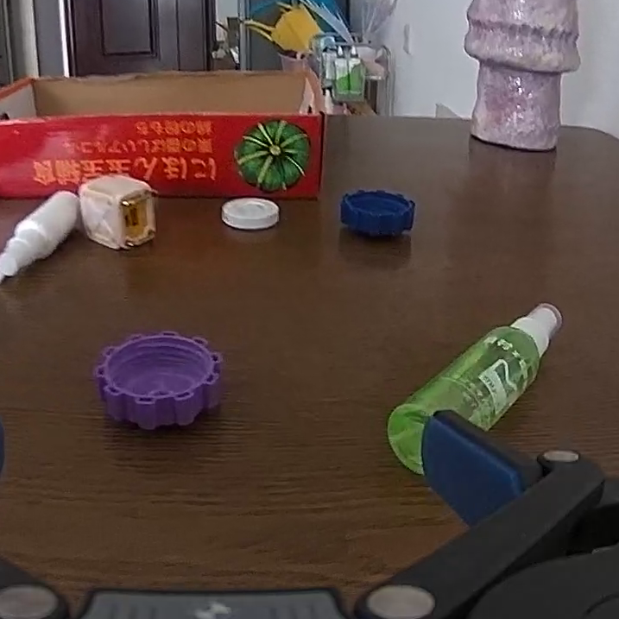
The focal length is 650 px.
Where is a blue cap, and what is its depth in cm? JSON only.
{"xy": [377, 212], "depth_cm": 42.8}
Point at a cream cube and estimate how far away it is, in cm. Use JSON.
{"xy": [118, 211], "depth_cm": 41.6}
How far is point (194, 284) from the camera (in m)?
0.386
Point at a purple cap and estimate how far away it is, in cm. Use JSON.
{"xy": [159, 379], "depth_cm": 27.7}
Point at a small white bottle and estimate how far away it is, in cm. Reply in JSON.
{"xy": [41, 232], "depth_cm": 40.8}
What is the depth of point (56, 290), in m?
0.381
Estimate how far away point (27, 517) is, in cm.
21.9
